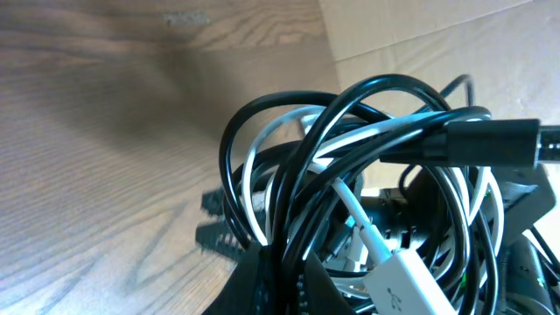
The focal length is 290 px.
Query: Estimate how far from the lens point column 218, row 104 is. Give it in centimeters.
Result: 42 cm
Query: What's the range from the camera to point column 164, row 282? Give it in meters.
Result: 0.33 m
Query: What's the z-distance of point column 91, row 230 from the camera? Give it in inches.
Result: 11 in
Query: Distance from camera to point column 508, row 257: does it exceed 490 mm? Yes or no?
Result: no
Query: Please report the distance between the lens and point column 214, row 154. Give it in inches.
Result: 16 in
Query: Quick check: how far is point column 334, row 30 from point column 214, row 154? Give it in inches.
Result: 22 in
